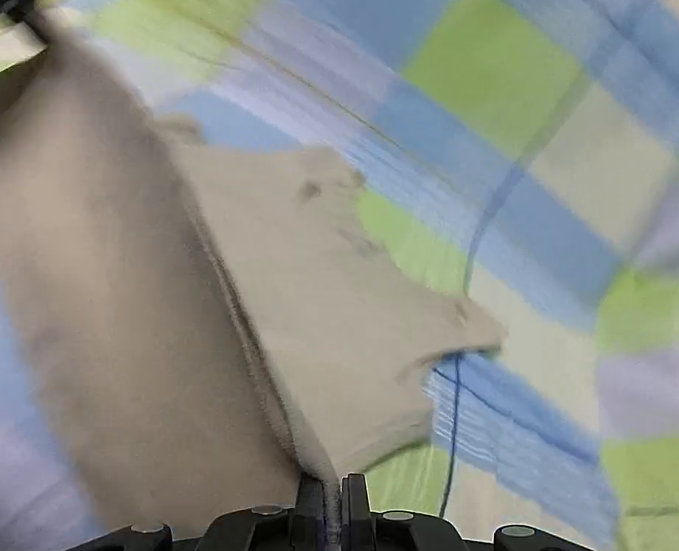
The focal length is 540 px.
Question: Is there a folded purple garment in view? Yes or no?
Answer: no

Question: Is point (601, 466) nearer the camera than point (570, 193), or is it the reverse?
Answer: point (601, 466)

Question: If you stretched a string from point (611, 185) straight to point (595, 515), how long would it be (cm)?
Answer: roughly 39.1 cm

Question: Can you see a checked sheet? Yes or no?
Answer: yes

